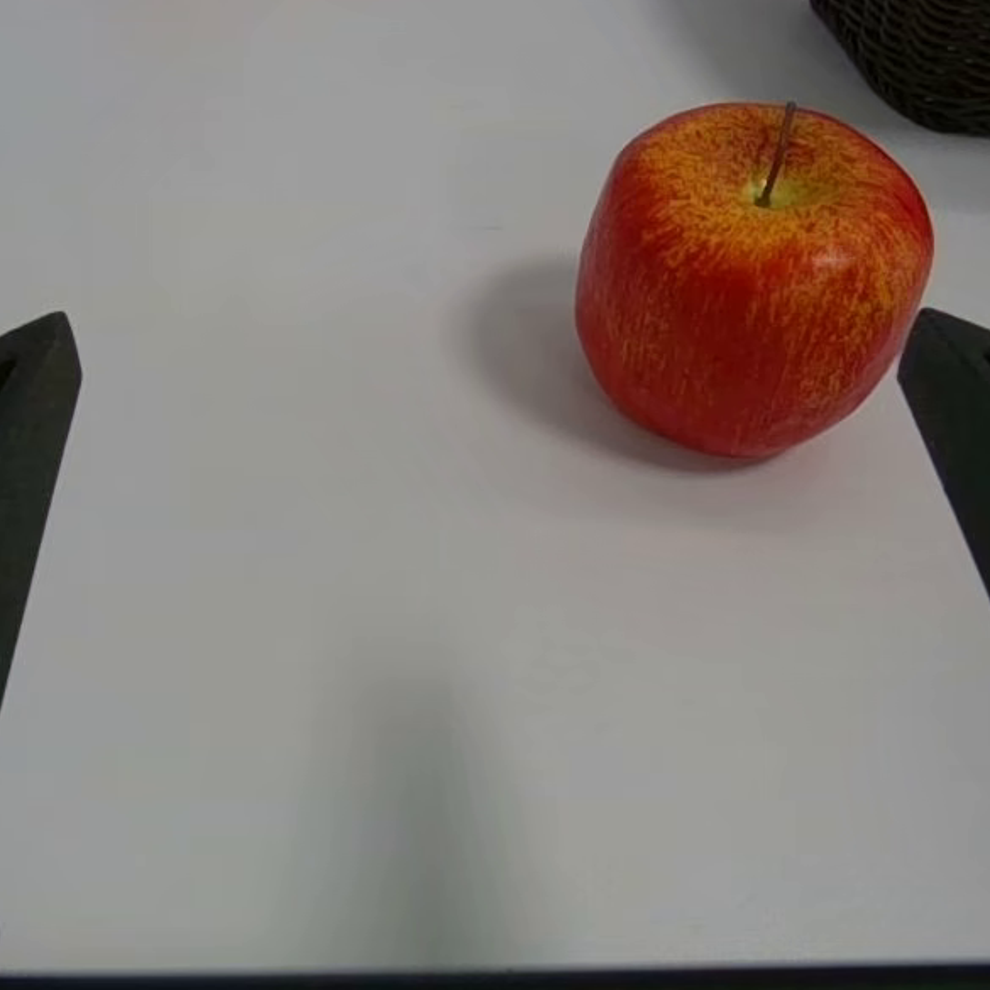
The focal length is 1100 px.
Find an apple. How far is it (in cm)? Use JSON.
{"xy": [752, 280], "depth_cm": 22.3}
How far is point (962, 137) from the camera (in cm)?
40.3
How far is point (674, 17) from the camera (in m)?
0.466
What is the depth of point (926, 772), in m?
0.204
